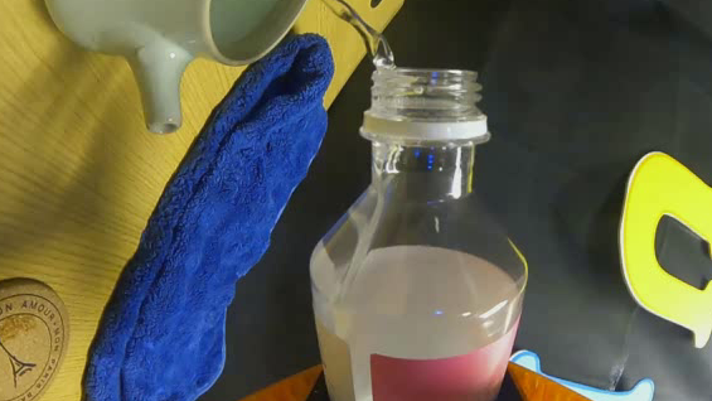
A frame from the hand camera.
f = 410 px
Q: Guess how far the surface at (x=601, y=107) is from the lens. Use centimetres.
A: 49 centimetres
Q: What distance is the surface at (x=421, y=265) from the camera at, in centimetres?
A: 9 centimetres
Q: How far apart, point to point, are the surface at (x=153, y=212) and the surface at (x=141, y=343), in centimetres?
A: 9 centimetres
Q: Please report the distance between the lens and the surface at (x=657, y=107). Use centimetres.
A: 52 centimetres
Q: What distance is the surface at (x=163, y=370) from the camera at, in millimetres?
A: 227 millimetres
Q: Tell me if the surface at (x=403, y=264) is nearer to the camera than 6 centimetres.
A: no
